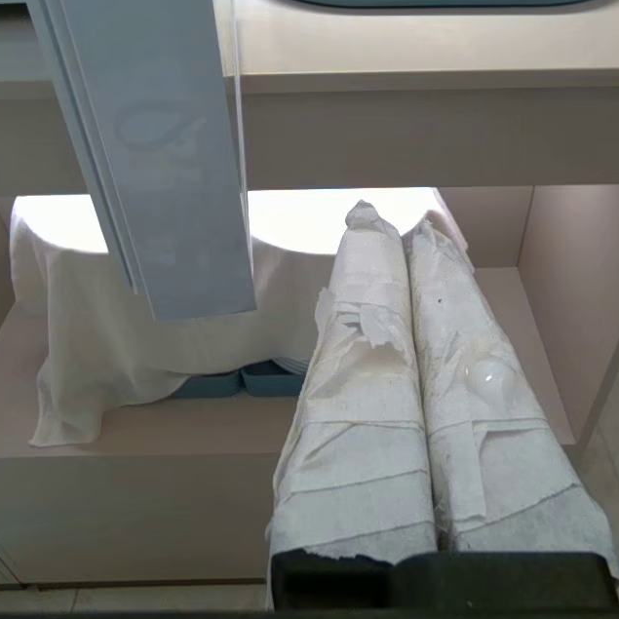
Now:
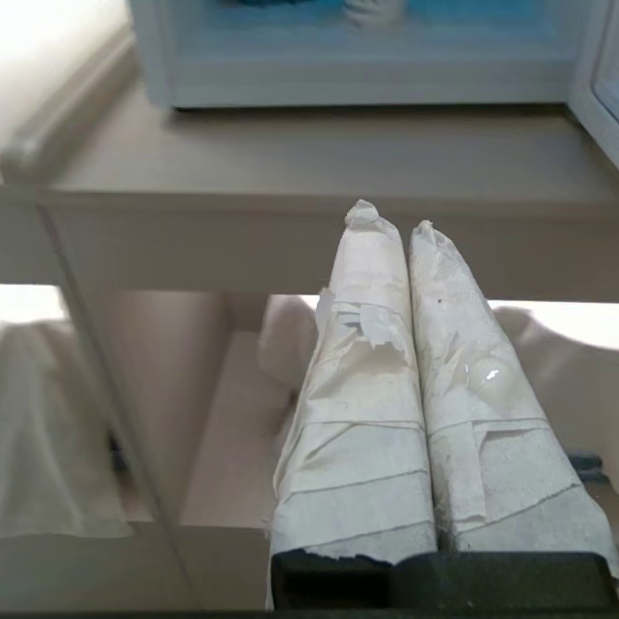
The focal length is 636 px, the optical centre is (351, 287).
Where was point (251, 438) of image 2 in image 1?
[21, 375]
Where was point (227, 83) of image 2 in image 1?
out of view
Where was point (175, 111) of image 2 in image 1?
out of view
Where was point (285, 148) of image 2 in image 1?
out of view
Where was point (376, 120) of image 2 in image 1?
[0, 20]
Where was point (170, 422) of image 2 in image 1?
out of view
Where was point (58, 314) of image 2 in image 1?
out of view
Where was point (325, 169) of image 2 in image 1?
out of view
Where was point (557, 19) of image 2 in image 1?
out of view
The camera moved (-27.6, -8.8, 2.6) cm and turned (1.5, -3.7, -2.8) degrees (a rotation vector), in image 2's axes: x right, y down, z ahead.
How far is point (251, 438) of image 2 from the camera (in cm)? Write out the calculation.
In image 1: (21, 375)
Lens distortion: small
With the camera's turn undone = (21, 375) rotated by (-1.5, 3.7, 2.8) degrees = (66, 374)
Parallax in x = 66 - 251 = -185 px
Pixels from centre = 66 - 351 = -285 px
Depth = (focal length · move right - pixels from centre · move ahead) / parallax = (636 · (-27.6) - (-285) · 2.6) / (-185) = (-17553.6 - (-741)) / (-185) = -16812.6 / (-185) = 90.9 cm
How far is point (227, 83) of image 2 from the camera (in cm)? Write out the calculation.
In image 1: out of view, so can't triangulate
Depth by eye ≈ 52.4 cm
